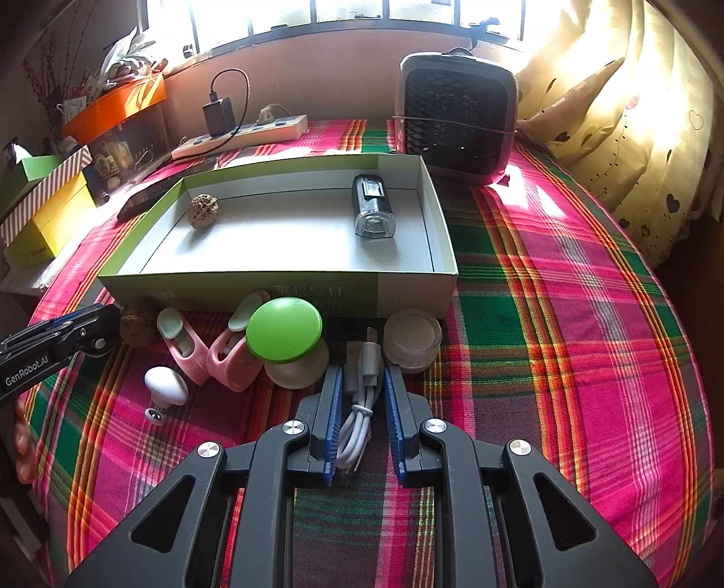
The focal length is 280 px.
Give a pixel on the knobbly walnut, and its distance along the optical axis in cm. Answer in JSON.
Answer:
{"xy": [202, 211], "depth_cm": 19.9}

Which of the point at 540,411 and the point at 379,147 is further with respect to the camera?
the point at 379,147

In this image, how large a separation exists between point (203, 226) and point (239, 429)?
17.6 centimetres

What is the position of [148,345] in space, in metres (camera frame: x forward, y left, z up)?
(0.141, 0.137, -0.028)

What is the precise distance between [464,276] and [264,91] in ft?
1.838

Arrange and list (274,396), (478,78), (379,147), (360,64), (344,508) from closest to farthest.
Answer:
(344,508), (274,396), (478,78), (379,147), (360,64)

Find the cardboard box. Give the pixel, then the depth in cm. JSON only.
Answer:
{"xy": [281, 290], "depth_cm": 13.1}

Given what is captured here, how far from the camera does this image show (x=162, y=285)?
0.135 metres

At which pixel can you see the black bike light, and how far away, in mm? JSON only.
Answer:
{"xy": [373, 206], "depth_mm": 180}

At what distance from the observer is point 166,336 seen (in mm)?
120

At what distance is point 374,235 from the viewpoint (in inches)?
7.31

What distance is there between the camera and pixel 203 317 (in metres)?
0.153

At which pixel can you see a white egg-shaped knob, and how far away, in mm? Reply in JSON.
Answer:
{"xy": [165, 385], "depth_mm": 105}

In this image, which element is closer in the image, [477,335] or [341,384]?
[341,384]

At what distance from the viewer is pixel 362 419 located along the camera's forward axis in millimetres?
106

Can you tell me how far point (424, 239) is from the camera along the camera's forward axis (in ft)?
0.615

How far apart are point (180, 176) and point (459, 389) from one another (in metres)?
0.406

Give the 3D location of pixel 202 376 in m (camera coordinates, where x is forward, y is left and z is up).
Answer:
(0.117, 0.077, -0.036)

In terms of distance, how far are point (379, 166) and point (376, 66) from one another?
14.62 inches

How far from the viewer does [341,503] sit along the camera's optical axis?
0.302 ft

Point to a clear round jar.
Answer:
(413, 337)

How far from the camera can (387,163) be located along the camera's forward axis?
214 millimetres
